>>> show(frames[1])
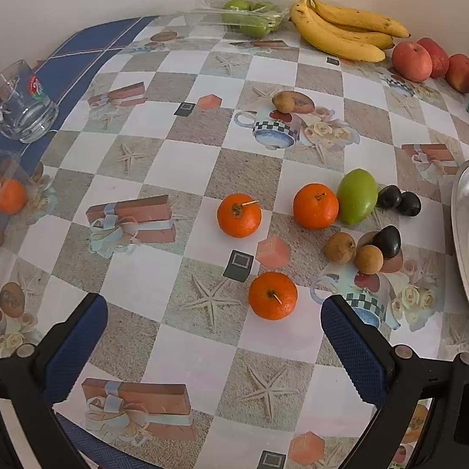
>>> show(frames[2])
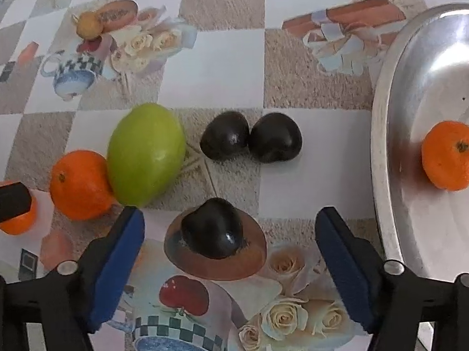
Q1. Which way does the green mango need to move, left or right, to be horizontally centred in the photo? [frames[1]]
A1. left

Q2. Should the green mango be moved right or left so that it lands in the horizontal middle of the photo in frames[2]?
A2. right

